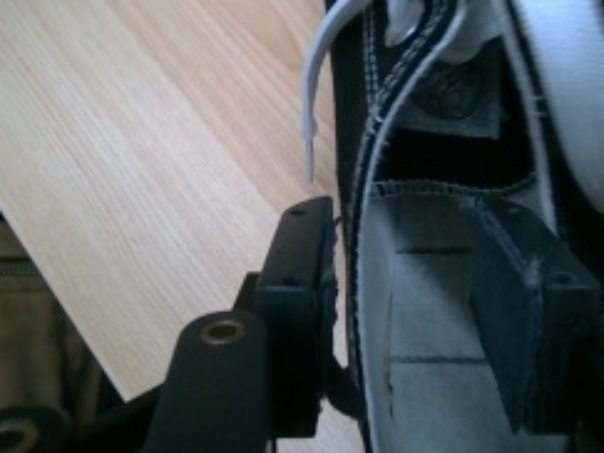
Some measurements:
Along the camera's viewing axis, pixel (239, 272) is 184 mm out.
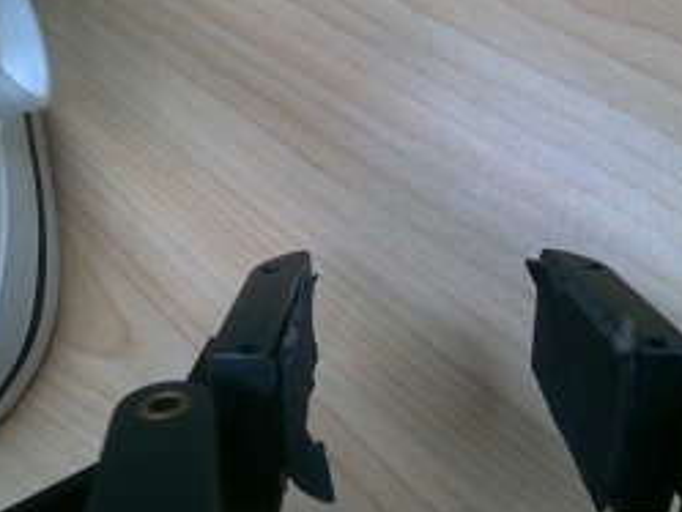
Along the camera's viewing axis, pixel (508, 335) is 123 mm out.
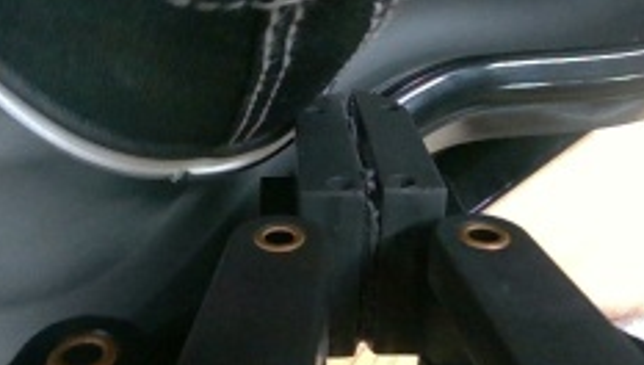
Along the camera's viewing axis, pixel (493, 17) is 161 mm out.
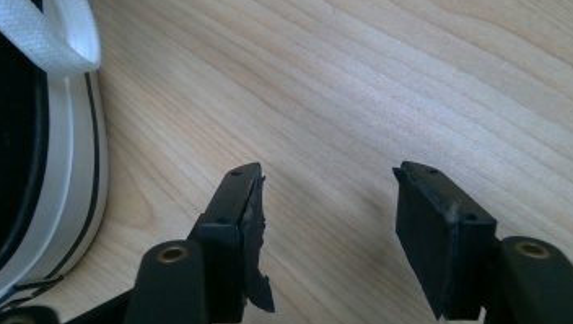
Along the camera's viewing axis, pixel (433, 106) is 121 mm out.
